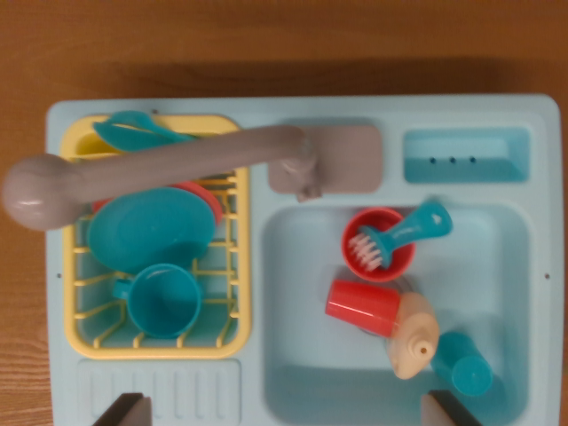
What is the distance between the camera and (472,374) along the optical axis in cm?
41.3

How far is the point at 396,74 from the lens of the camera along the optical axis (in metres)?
0.508

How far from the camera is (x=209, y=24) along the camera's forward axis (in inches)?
20.30

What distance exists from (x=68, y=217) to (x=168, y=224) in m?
0.207

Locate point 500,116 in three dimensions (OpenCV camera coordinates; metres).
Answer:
(0.157, -0.076, 0.405)

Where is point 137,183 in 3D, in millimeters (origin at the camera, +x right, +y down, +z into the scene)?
(-66, -16, 237)

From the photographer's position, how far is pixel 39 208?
0.221 m

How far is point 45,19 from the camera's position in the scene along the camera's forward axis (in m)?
0.525

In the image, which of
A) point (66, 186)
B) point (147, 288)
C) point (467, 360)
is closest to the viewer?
point (66, 186)

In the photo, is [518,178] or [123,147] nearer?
[123,147]

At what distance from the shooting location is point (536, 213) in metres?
0.404

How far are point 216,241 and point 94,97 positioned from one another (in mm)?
194

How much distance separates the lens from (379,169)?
0.391 metres

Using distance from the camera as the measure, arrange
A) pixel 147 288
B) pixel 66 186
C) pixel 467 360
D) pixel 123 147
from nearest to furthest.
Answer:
pixel 66 186, pixel 123 147, pixel 467 360, pixel 147 288

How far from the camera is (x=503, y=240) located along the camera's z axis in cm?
45.0

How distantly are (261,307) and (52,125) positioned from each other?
21.8 cm

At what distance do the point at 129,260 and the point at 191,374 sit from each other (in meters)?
0.105

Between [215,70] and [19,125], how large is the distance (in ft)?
0.643

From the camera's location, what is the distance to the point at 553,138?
1.320 feet

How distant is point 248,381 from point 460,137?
0.252m

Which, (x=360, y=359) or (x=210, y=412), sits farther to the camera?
(x=360, y=359)

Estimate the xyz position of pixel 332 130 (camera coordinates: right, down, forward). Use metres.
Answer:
(0.032, -0.064, 0.389)

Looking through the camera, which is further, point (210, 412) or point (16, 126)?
point (16, 126)
